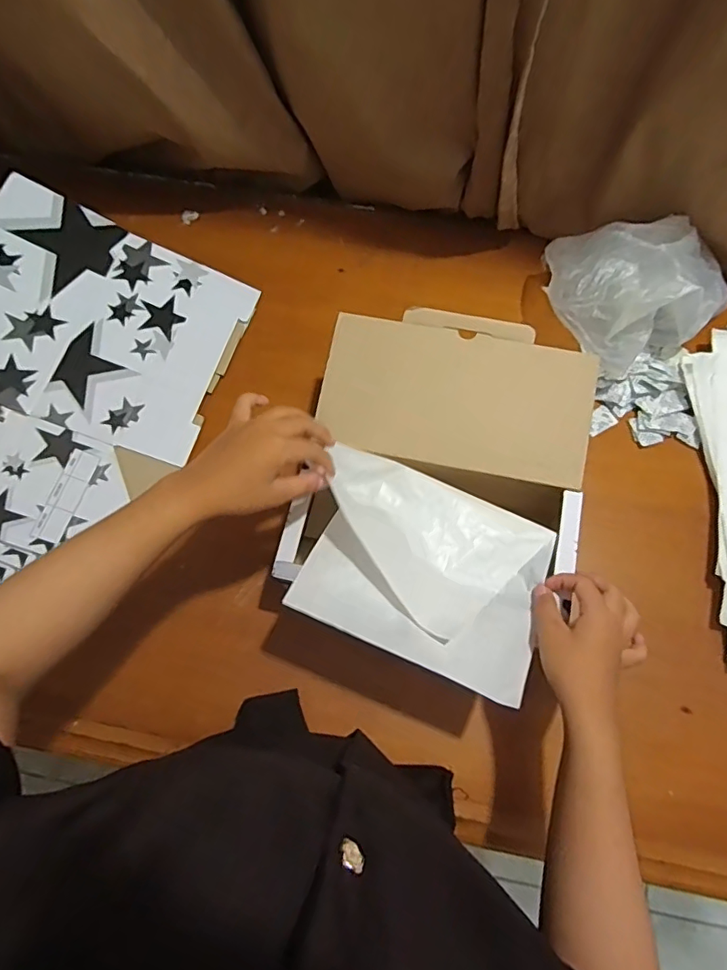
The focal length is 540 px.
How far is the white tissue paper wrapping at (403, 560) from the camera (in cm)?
49.1
